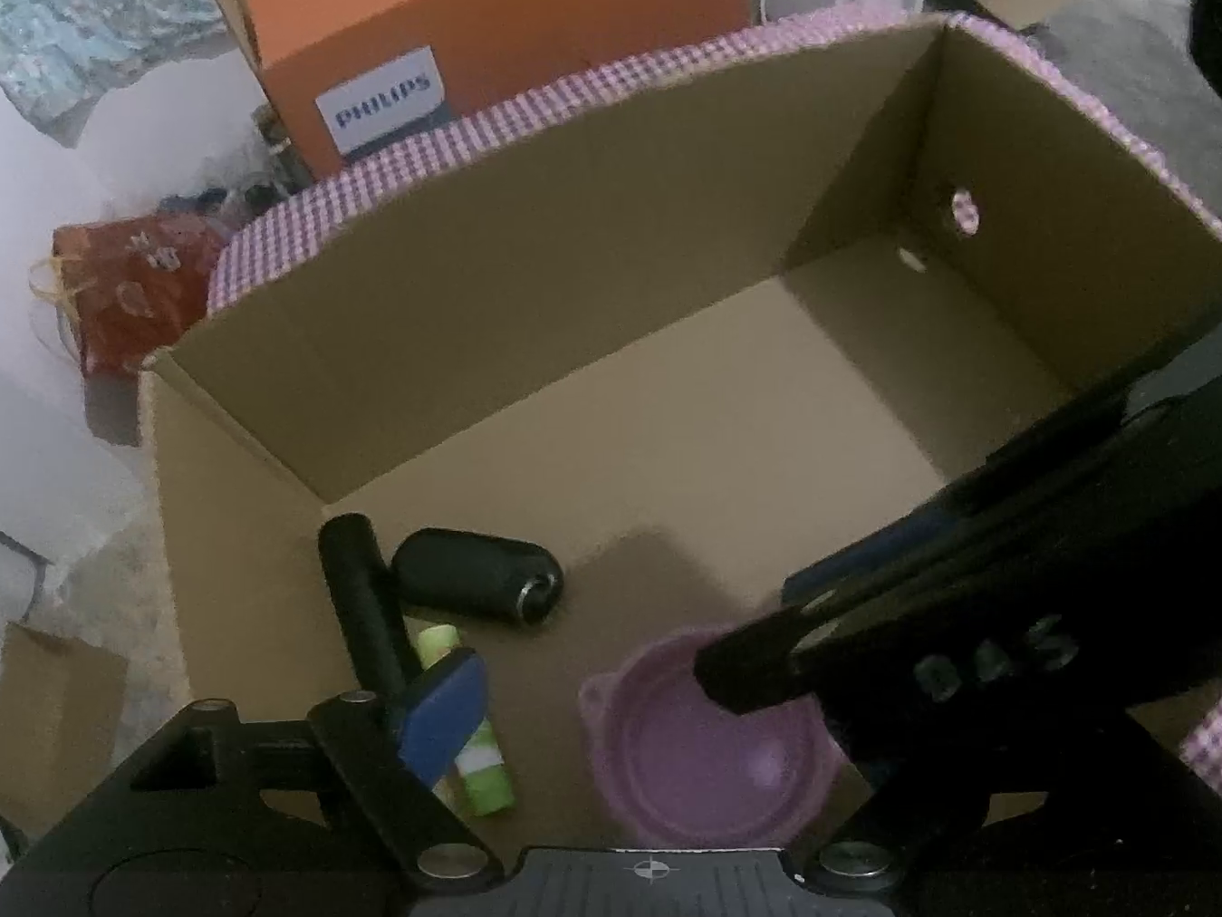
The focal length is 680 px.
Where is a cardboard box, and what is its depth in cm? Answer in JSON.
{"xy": [562, 271], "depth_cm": 22.4}
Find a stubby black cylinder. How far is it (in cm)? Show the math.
Location: (472, 579)
Edges: (470, 620), (483, 534)
Size in pixels = √((483 - 470)² + (620 - 534)²) = 87 px
Actual size ≈ 3.0 cm
Depth = focal length · actual size / size in pixels = 680 · 3.0 / 87 = 23.4 cm
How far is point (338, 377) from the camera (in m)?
0.209
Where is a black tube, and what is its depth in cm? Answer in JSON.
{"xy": [363, 606], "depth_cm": 21.5}
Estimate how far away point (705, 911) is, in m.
0.055
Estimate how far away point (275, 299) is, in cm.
17.3
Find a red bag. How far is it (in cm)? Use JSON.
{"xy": [137, 289], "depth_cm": 62.6}
